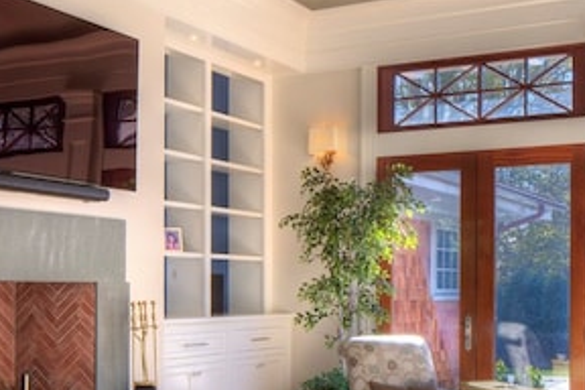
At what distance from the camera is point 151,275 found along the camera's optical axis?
5643 mm

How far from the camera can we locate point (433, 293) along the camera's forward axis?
6.45 m

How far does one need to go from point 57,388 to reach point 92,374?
29cm

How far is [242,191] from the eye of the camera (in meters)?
7.12

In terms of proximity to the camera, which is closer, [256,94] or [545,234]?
[545,234]

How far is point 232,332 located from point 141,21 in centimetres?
221

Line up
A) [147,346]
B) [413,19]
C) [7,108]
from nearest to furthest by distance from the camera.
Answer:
[7,108]
[147,346]
[413,19]

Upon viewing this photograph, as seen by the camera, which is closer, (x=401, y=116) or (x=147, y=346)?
(x=147, y=346)

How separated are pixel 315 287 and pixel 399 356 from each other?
1.21m

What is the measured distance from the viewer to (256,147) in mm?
7117

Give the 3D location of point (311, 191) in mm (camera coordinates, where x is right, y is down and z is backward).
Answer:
(155, -19, -6817)

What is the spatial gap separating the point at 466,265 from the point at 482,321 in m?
0.44

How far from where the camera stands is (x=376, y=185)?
607 centimetres

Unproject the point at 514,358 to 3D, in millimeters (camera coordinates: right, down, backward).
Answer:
(1581, 1162, -6064)

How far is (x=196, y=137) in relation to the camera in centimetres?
653

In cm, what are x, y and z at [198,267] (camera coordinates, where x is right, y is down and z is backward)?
(-69, 54, -654)

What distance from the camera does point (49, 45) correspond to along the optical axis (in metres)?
4.92

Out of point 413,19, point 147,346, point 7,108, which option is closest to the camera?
point 7,108

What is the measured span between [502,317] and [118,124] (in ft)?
9.67

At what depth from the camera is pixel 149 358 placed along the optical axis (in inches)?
219

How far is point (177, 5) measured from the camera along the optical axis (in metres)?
5.92

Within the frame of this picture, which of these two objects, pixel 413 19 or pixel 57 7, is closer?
pixel 57 7

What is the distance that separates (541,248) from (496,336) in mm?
706
